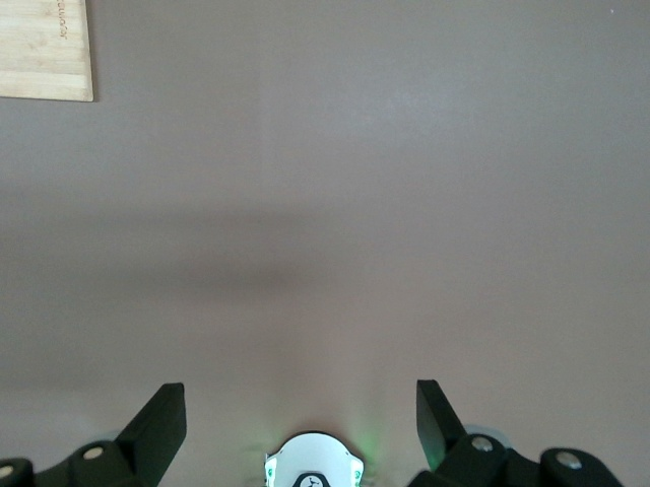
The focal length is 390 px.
Give the depth of the point at (x=66, y=274) relative to the camera.
26.5 inches
How far does the point at (x=492, y=388) lie from the point of view of this shot?
27.9 inches
Depth to the point at (x=532, y=267), please.
25.7 inches
What's the depth of the point at (x=266, y=131) in this frame?
24.1 inches
Not the pixel distance, the real one: how far is the point at (x=266, y=131) from the point at (x=181, y=308)?
13.3 inches
What is the distance between the camera and the point at (x=203, y=346)?
27.5 inches
